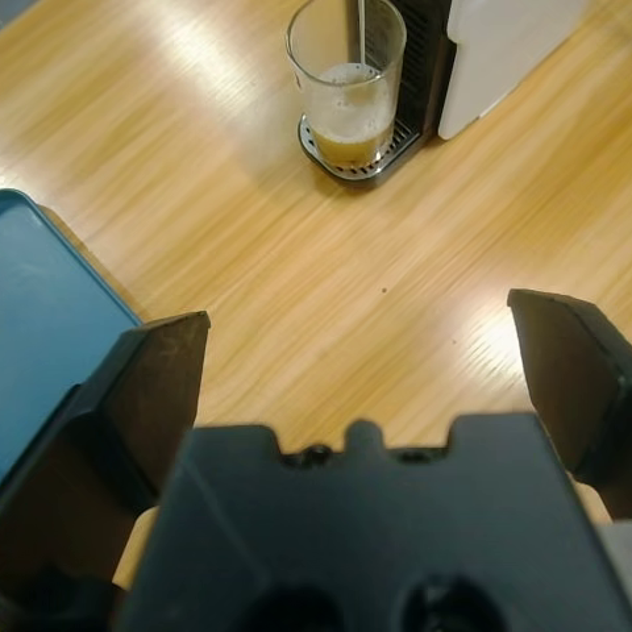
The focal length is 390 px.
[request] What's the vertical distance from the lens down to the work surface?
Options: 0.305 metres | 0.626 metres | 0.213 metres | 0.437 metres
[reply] 0.305 metres
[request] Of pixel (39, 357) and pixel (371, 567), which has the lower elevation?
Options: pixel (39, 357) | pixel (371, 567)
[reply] pixel (39, 357)
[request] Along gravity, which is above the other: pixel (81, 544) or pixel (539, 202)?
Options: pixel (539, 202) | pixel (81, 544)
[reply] pixel (81, 544)
